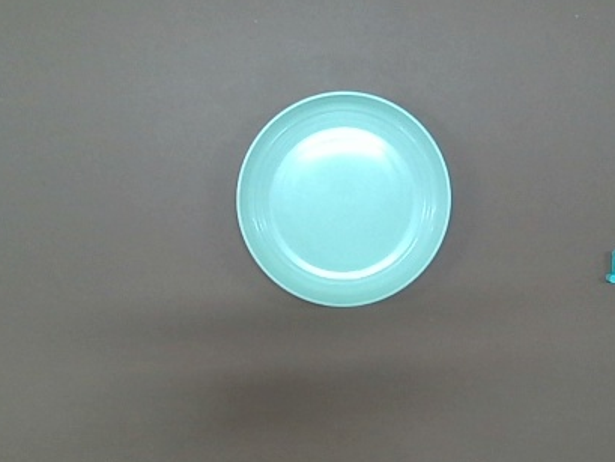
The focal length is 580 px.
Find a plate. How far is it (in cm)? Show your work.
Position in the image: (343, 178)
Opposite edges: (236, 199), (450, 199)
Span in pixels = 450 − 236 = 214 px
Real span ≈ 19.7 cm
Depth = focal length × real span / span in pixels = 580 × 19.7 / 214 = 53.4 cm
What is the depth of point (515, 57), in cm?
55.0
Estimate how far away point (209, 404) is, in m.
0.584
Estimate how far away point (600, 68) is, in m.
0.554
